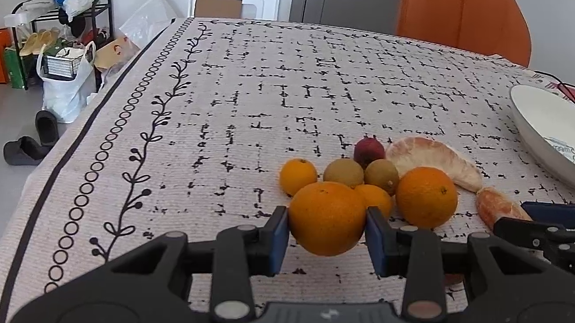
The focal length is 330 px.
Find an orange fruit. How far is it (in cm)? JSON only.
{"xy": [326, 213], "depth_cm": 13.3}
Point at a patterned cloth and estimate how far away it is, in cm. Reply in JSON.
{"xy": [189, 139], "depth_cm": 23.1}
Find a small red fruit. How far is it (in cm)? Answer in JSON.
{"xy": [367, 151], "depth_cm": 23.9}
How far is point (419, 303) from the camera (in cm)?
6.2
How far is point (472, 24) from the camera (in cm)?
83.7
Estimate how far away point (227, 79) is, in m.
0.319
